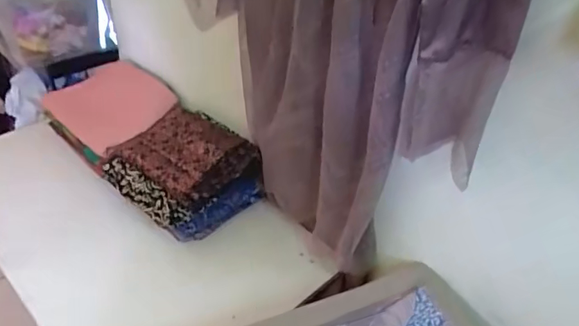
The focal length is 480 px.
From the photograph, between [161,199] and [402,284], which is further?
[161,199]

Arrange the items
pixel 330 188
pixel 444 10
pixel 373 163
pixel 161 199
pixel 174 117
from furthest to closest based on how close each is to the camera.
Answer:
pixel 174 117 > pixel 161 199 > pixel 330 188 > pixel 373 163 > pixel 444 10

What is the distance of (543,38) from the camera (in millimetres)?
508

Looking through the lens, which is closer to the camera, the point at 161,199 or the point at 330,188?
the point at 330,188

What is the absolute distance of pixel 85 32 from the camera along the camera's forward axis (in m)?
1.275

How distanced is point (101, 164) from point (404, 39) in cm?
71.8

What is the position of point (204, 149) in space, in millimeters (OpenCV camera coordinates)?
(-168, -26, 946)

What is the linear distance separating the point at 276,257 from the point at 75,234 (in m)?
0.407

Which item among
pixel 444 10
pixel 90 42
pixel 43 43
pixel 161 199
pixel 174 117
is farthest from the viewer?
pixel 90 42

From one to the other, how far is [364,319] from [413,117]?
0.981 feet

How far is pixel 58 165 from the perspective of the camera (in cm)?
106.6

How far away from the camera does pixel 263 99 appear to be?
875 mm

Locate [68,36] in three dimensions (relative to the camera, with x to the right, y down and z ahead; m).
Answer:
(-0.589, -0.337, 1.275)

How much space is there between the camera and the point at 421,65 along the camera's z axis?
21.50 inches

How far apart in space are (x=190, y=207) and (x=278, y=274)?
209 millimetres

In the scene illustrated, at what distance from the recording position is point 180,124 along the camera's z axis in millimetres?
986

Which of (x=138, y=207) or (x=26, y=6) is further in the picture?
(x=26, y=6)

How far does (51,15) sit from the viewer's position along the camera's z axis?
1.188 m

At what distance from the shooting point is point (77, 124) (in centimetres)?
118.8

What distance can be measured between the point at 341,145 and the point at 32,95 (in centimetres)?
104.2

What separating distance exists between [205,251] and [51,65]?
2.066 ft

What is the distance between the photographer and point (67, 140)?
1.116 metres

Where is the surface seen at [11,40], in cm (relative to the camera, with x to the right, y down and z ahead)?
(-67.6, -29.9, 116.4)
